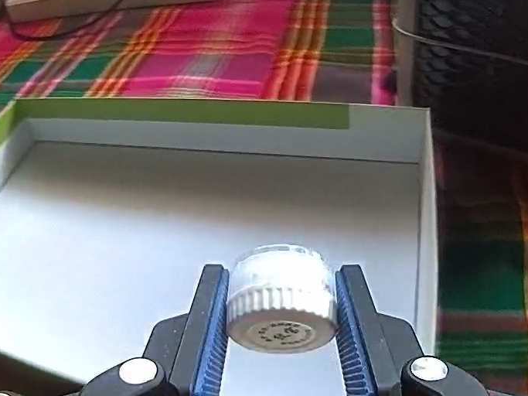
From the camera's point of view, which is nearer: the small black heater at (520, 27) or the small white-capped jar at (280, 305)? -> small white-capped jar
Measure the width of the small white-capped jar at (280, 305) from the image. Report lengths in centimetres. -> 2.4
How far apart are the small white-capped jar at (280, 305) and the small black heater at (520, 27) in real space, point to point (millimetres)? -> 154
